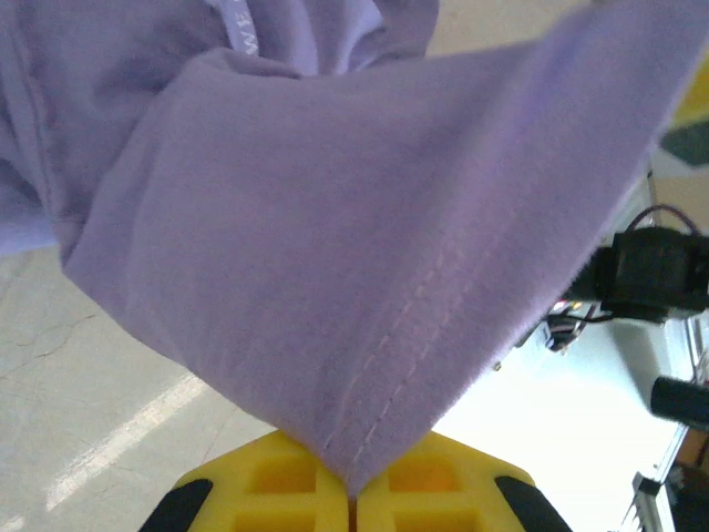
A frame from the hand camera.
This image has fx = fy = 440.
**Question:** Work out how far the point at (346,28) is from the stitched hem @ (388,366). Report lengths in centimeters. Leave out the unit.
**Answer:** 24.4

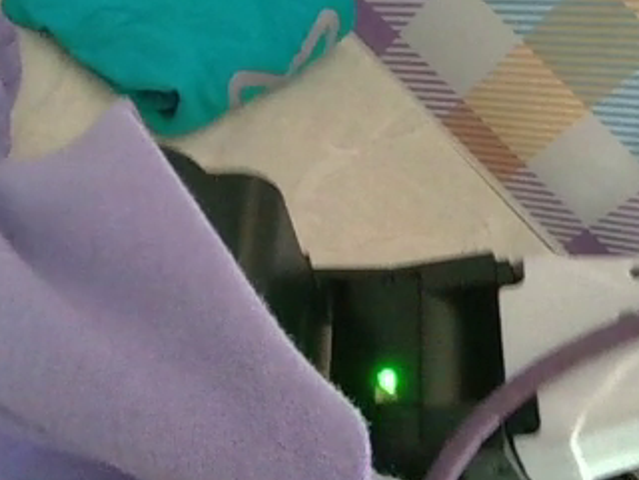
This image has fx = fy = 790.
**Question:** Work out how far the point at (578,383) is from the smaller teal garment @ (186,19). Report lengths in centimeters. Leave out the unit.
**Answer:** 42.4

